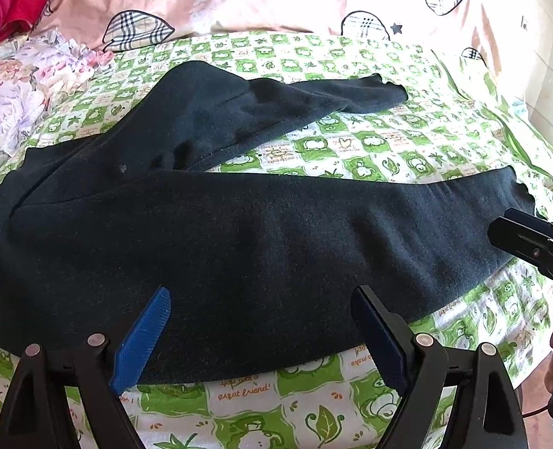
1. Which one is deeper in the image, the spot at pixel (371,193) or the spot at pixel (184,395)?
The spot at pixel (371,193).
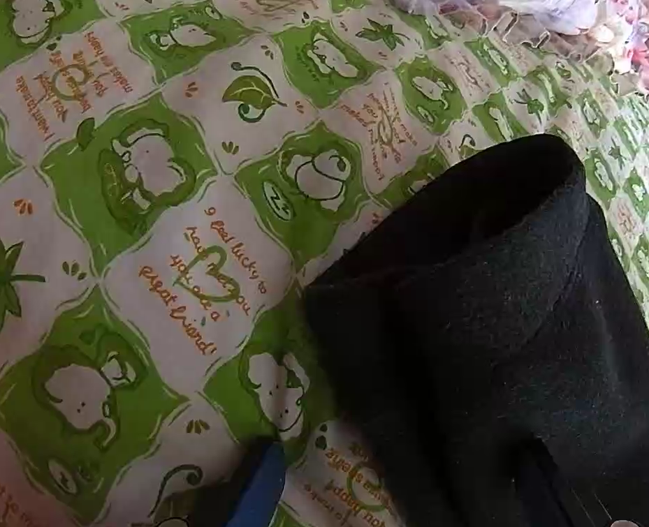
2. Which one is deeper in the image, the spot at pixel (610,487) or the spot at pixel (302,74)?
The spot at pixel (302,74).
